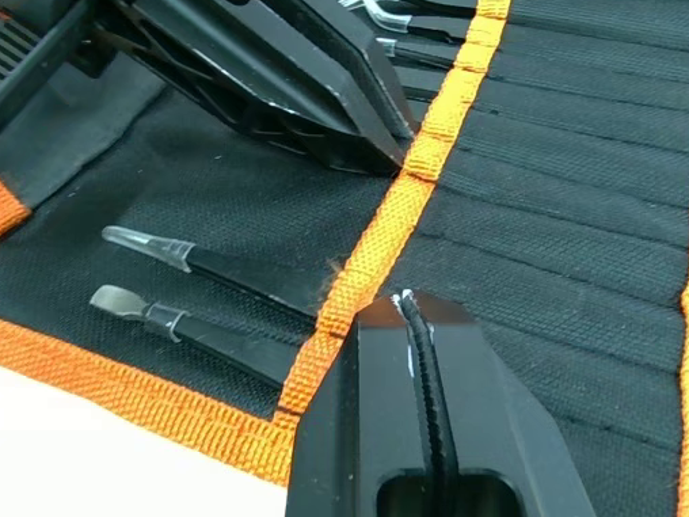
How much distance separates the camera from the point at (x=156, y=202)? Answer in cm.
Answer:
14.4
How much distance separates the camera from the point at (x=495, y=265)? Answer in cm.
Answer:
11.4
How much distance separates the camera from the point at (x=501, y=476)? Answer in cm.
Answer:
5.6
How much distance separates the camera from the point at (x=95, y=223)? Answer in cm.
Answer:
14.4
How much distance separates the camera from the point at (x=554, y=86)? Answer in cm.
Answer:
14.9
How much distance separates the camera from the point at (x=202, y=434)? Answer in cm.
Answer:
10.3
